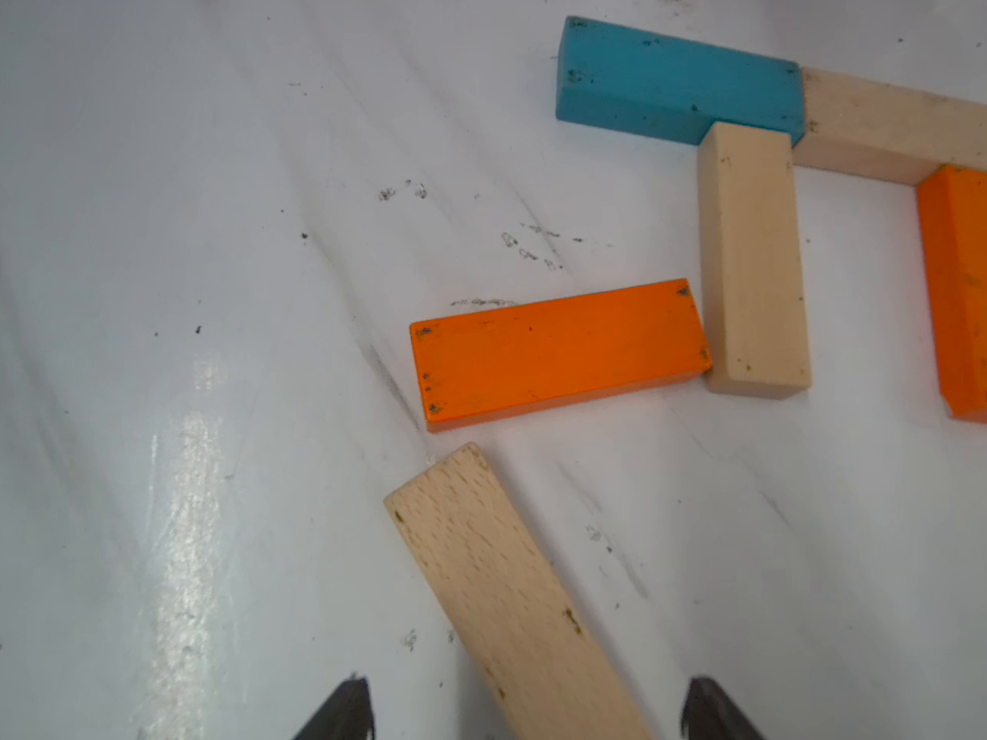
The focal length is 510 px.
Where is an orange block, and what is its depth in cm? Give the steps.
Pixel: (507, 361)
Edge pixels: (419, 378), (700, 320)
Size in the image = √((700 - 419)² + (378 - 320)²) = 287 px
Actual size ≈ 8.8 cm
Depth = focal length × actual size / size in the image = 510 × 8.8 / 287 = 15.6 cm
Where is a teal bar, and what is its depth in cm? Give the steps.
Pixel: (645, 84)
Edge pixels: (558, 66), (803, 112)
Size in the image = √((803 - 558)² + (112 - 66)²) = 249 px
Actual size ≈ 9.1 cm
Depth = focal length × actual size / size in the image = 510 × 9.1 / 249 = 18.6 cm
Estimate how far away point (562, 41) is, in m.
0.182
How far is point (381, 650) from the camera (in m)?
0.140
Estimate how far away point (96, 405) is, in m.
0.142
